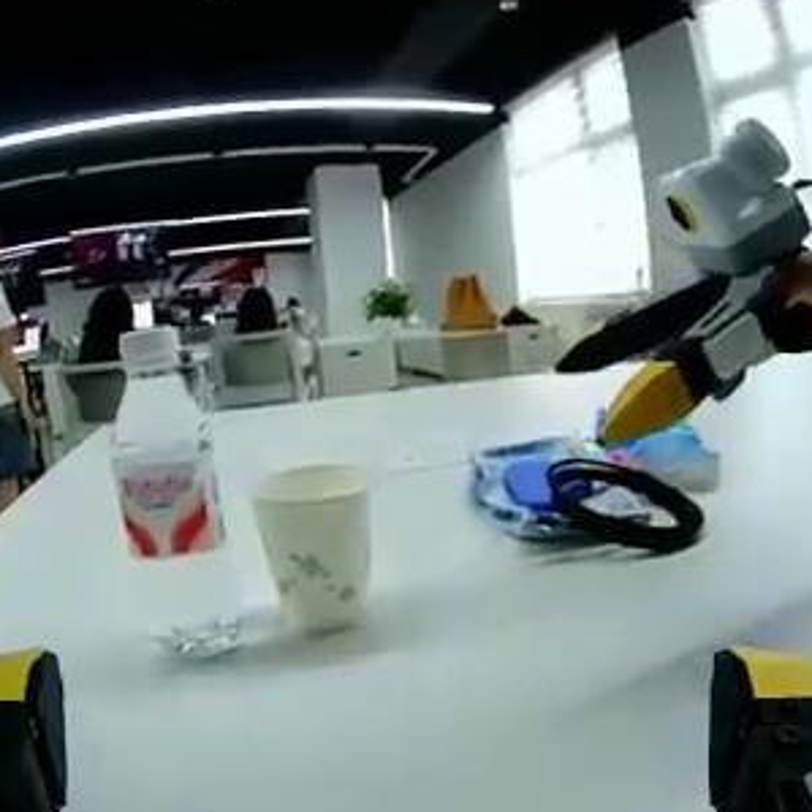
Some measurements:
How far should the jaws open to grab the white paper cup at pixel (310, 509)?
1: 0.122 metres
2: 0.056 metres
Answer: 2: 0.056 metres
distance from camera to the white paper cup at pixel (310, 509)?
1: 0.153 metres
2: 0.296 metres
Answer: 2: 0.296 metres
